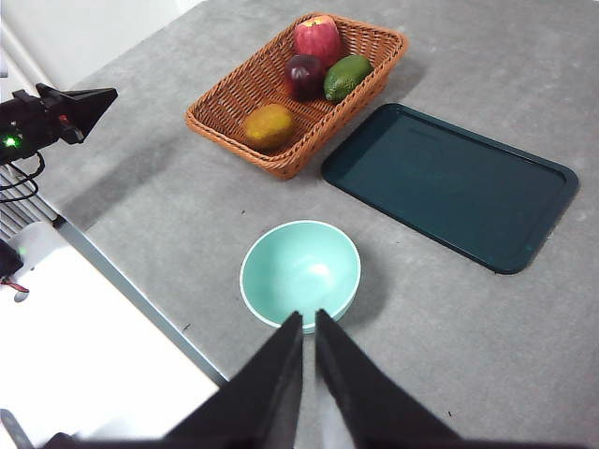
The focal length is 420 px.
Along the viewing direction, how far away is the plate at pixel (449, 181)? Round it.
roughly 0.50 metres
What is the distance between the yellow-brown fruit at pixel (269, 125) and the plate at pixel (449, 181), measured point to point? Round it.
roughly 0.23 metres
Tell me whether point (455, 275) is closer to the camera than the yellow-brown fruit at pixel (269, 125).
yes
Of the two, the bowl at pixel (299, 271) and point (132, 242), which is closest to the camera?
the bowl at pixel (299, 271)
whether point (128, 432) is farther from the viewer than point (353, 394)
yes
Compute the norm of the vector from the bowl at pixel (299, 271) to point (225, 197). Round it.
roughly 0.16 metres
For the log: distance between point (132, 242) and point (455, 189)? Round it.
roughly 0.40 metres
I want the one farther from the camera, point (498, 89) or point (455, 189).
point (498, 89)
